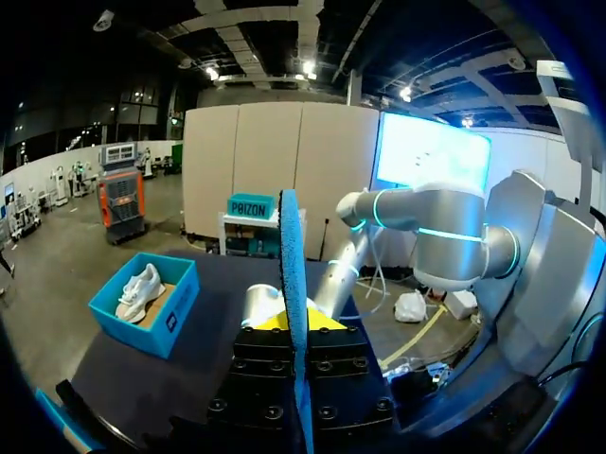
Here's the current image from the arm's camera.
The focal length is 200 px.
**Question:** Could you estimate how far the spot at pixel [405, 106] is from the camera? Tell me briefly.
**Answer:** The spot at pixel [405, 106] is at a depth of 4809 mm.

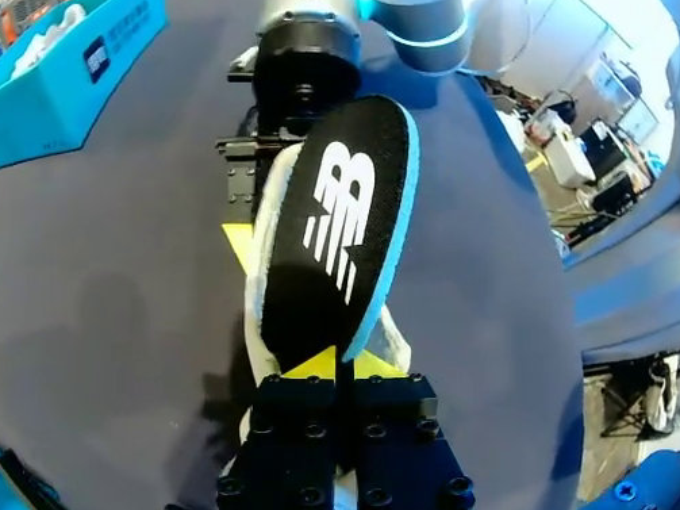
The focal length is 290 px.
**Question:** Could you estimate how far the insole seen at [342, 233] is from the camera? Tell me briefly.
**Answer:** The insole seen at [342, 233] is at a depth of 109 mm.

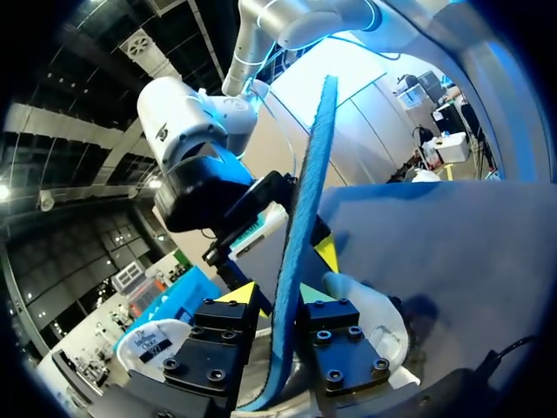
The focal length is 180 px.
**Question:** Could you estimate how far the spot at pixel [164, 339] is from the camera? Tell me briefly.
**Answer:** The spot at pixel [164, 339] is at a depth of 105 mm.

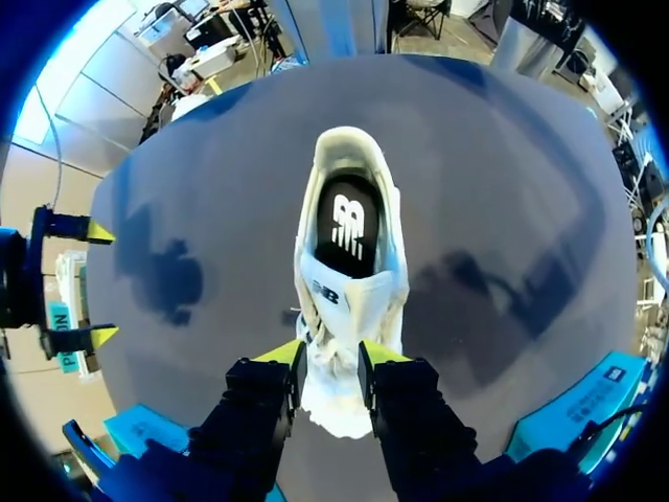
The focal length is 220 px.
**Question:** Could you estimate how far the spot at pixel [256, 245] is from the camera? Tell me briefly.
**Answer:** The spot at pixel [256, 245] is at a depth of 262 mm.

